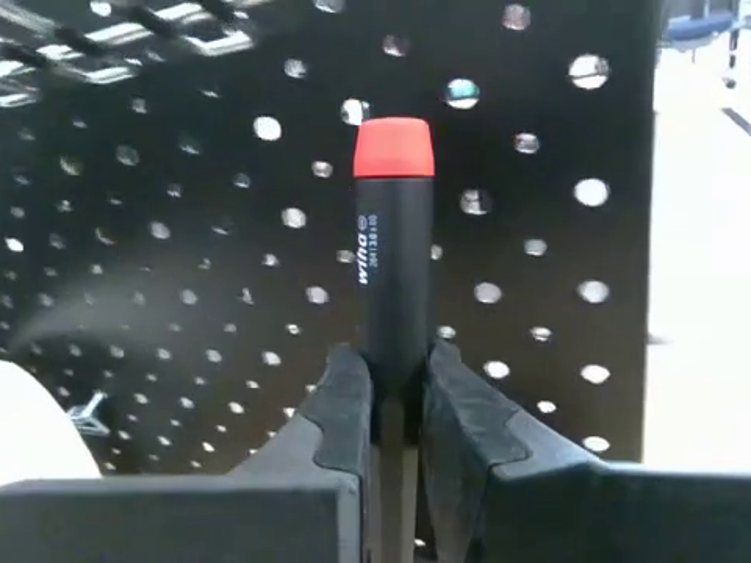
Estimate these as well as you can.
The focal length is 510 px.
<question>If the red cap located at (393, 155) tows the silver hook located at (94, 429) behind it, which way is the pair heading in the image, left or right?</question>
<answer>Right.</answer>
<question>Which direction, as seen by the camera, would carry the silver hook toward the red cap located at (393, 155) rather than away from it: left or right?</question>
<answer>Right.</answer>
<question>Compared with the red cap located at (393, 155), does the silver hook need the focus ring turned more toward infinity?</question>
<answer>Yes.</answer>
